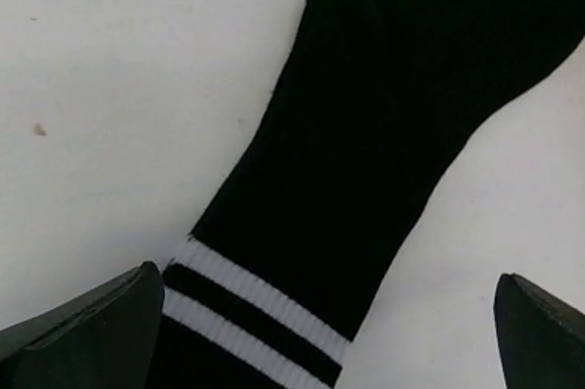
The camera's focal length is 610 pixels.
If you extend the line from the striped cuff through the black sock seen at (406,56) beyond the black sock seen at (406,56), does it keep heading right or left horizontally?
right

Panning which way, right or left, would be sensible if you want the black sock seen at (406,56) centred in the shot?
right

